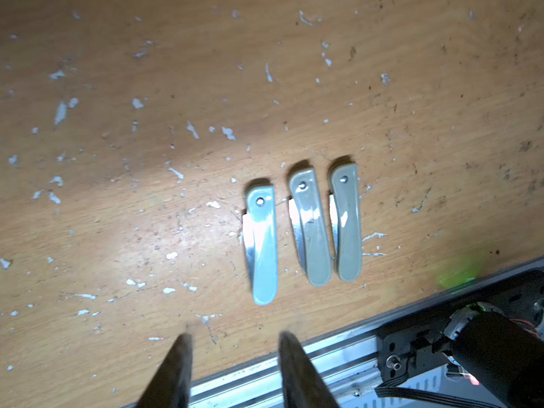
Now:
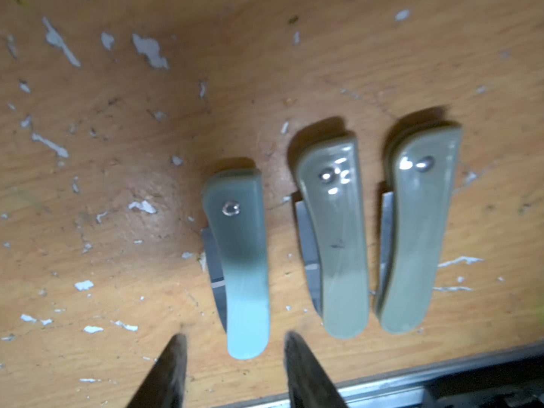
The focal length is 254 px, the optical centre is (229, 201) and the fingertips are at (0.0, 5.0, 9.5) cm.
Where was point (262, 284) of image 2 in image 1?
[274, 248]
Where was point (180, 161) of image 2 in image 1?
[235, 180]
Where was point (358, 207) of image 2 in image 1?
[319, 203]
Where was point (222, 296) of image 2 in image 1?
[252, 256]
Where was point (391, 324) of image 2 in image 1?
[344, 275]
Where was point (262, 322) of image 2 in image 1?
[273, 274]
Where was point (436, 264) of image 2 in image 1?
[361, 235]
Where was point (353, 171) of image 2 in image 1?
[314, 184]
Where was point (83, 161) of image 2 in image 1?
[189, 180]
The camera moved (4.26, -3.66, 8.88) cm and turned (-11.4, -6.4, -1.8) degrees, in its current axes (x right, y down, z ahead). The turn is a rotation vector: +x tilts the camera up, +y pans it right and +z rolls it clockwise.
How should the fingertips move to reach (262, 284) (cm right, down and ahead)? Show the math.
Same point in image 1: (274, 248)
Lens distortion: small
Corrected for the turn = (274, 248) rotated by (11.4, 6.4, 1.8) degrees = (302, 199)
Disparity in y = 199 - 284 = -85 px
Pixels from centre = 199 - 201 = -2 px
Depth = (focal length · move down - pixels from centre · move ahead) / disparity = (254 · (-3.66) - (-2) · 8.88) / (-85) = (-929.64 - (-17.76)) / (-85) = -911.88 / (-85) = 10.7 cm
Right of the camera ≈ 1.4 cm
Down from the camera ≈ 3.3 cm
Offset = (right, down, depth) - fingertips = (1.4, 3.3, 10.7) - (0.0, 5.0, 9.5) = (1.4, -1.7, 1.2) cm
Would the fingertips close on that exact spot? no
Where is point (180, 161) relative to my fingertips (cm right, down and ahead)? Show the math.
Same point in image 1: (235, 180)
Lens distortion: small
Corrected for the turn = (235, 180) rotated by (11.4, 6.4, 1.8) degrees = (266, 128)
Disparity in x = 266 - 180 = 86 px
Pixels from centre = 266 - 229 = 37 px
Depth = (focal length · move right - pixels from centre · move ahead) / disparity = (254 · 4.26 - 37 · 8.88) / 86 = (1082.04 - 328.56) / 86 = 753.48 / 86 = 8.8 cm
Right of the camera = (x - centre x) · depth / focal length = (180 - 229) · 8.8 / 254 = -1.7 cm
Down from the camera = (y - centre y) · depth / focal length = (161 - 201) · 8.8 / 254 = -1.4 cm
Offset = (right, down, depth) - fingertips = (-1.7, -1.4, 8.8) - (0.0, 5.0, 9.5) = (-1.7, -6.4, -0.7) cm
Would the fingertips close on that exact spot? no
